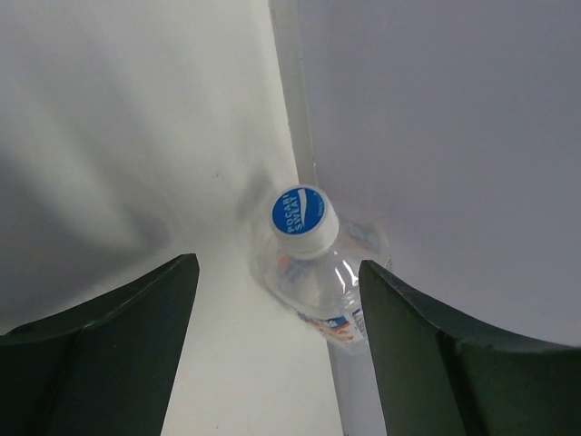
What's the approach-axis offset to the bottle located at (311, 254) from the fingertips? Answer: 1.2 centimeters.
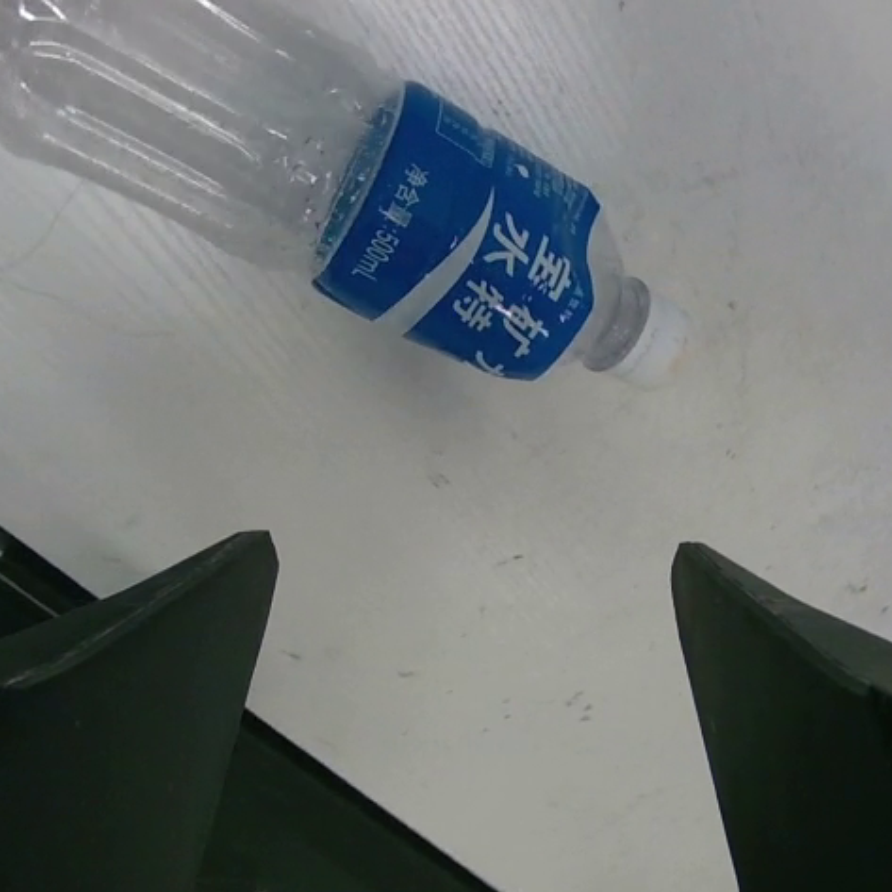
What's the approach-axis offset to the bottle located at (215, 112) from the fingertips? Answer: 13.2 centimeters.
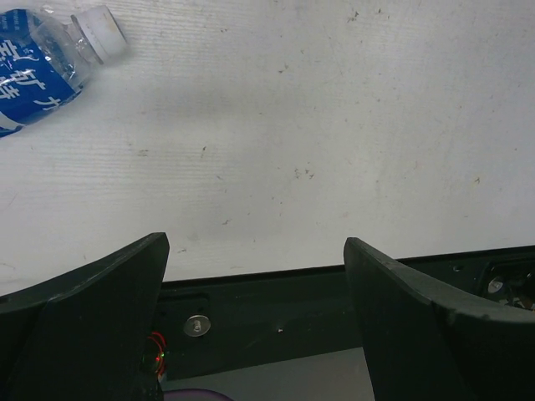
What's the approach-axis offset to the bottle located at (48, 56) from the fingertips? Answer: 10.7 centimeters.
